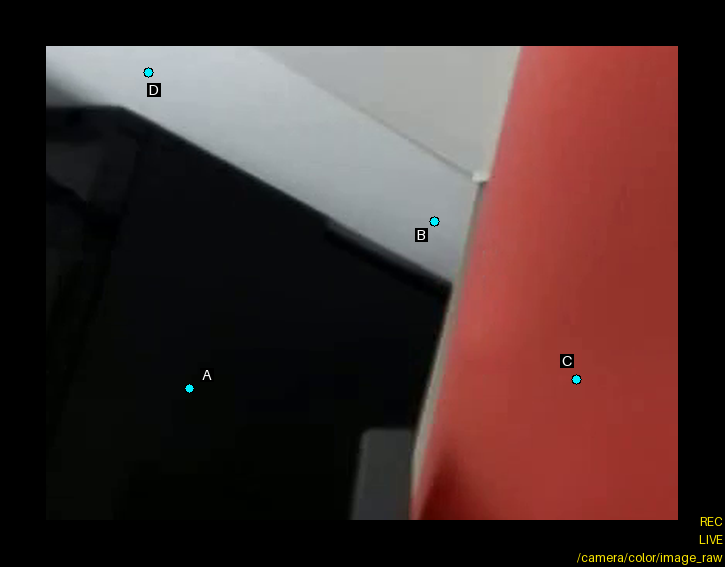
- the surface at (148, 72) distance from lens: 412 millimeters
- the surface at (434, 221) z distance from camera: 481 millimeters
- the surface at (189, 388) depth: 456 millimeters
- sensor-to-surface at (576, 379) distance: 148 millimeters
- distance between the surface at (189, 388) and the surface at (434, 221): 122 millimeters
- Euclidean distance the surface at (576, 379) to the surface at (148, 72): 296 millimeters
